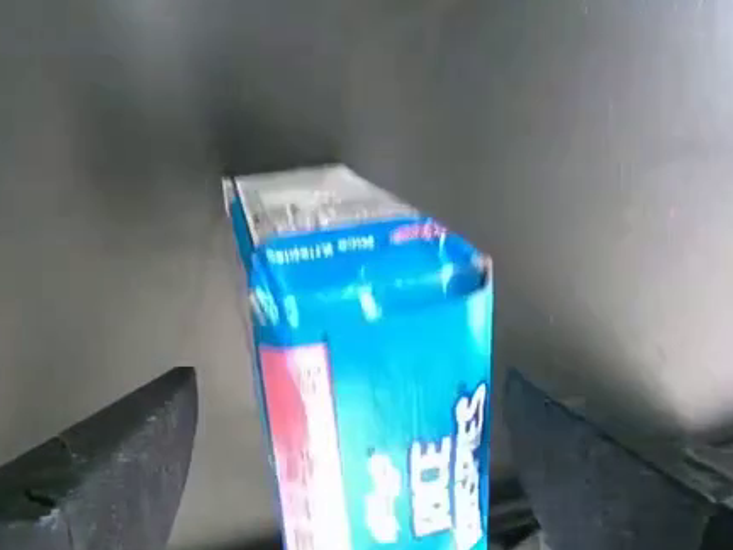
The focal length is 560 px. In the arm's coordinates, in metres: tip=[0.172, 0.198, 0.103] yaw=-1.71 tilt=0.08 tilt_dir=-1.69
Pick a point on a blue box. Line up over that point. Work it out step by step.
Blue box: at (372, 294)
Going straight down, the gripper lands at: (364, 400)
Offset right in the picture ≈ -0.002 m
Offset up in the picture ≈ 0.027 m
Picture right, in the arm's axes = (cos(yaw), sin(yaw)) = (cos(-1.71), sin(-1.71)) = (-0.139, -0.990)
Picture up, in the arm's axes = (-sin(yaw), cos(yaw)) = (0.990, -0.139)
Move = offset right × picture right + offset up × picture up = -0.002 × (-0.139, -0.990) + 0.027 × (0.990, -0.139) = (0.027, -0.002) m
Target = tip + move = (0.172, 0.198) + (0.027, -0.002) = (0.199, 0.196) m
Length of the move = √(0.027² + (-0.002)²) = 0.027 m
Lined up already (within 0.02 m)? 0.027 ≥ 0.02, so no
